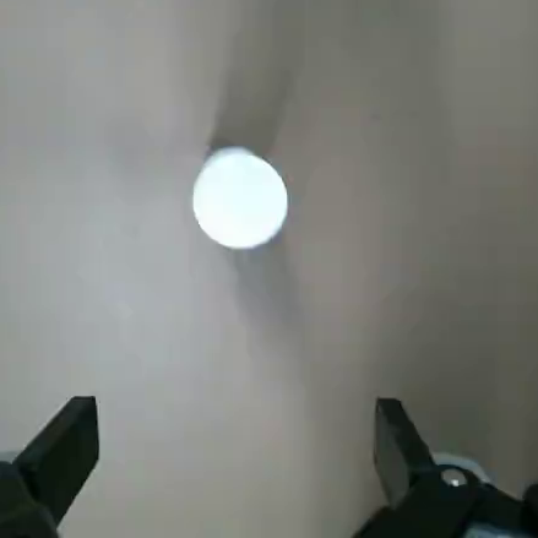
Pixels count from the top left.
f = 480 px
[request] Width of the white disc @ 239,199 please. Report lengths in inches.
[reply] 2.5
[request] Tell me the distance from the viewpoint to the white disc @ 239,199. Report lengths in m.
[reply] 0.302
